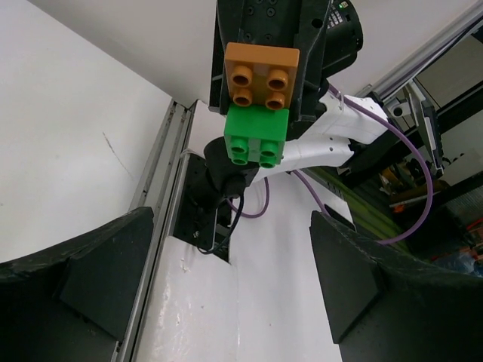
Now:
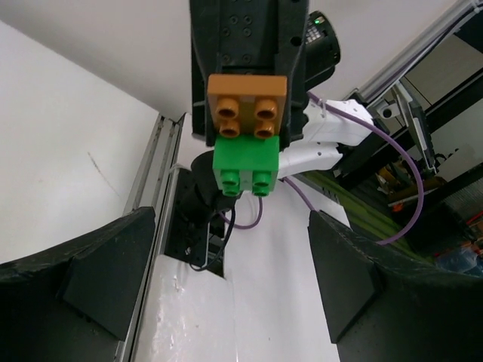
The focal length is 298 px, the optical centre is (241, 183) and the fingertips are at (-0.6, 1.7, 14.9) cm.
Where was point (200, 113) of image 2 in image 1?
[217, 87]
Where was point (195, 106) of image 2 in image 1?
[213, 81]
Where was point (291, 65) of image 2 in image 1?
[309, 45]
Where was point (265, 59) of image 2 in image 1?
[285, 39]
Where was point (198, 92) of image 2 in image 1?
[217, 66]
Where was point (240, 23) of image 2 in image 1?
[265, 3]
